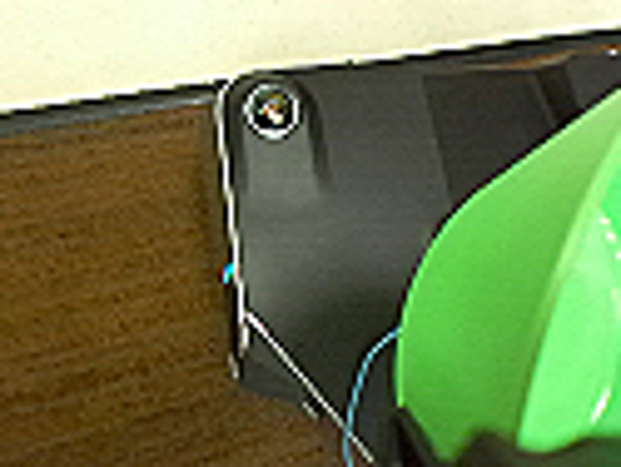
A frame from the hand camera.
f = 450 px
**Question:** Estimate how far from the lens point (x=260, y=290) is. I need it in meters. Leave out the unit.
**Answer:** 0.421

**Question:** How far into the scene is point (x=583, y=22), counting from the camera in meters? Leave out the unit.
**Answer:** 0.894

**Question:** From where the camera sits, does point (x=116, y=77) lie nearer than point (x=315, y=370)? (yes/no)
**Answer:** no

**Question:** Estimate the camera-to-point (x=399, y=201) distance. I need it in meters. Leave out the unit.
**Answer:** 0.461

